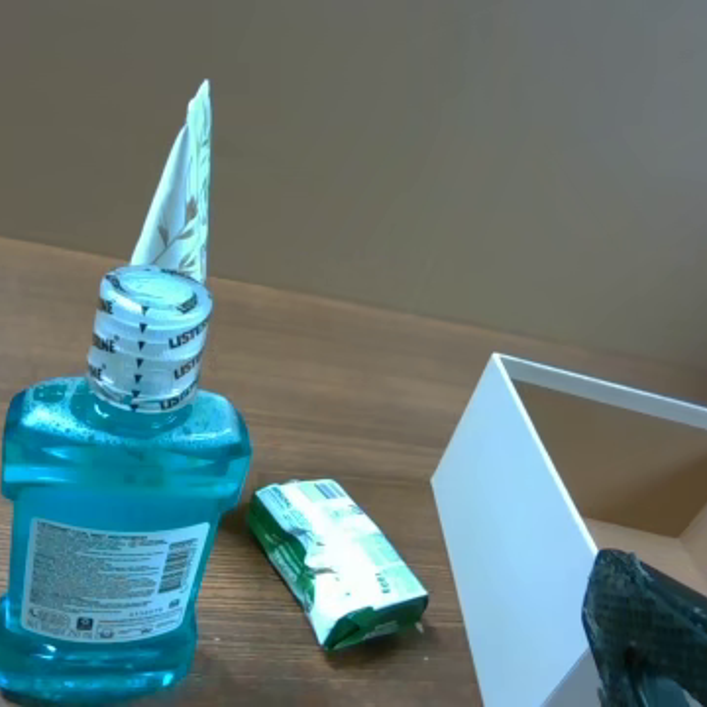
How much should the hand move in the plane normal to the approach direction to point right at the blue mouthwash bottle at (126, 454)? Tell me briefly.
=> It's 4.4cm left and 3.5cm down in the gripper's frame.
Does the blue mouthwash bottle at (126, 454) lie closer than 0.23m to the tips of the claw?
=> Yes
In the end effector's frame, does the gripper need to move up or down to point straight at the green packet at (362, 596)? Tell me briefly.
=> Shift down.
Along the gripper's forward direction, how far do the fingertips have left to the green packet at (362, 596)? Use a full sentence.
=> In the pointing direction, the distance still to close between the jaws and the green packet at (362, 596) is 13.8cm.
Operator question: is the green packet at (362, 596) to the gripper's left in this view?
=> No
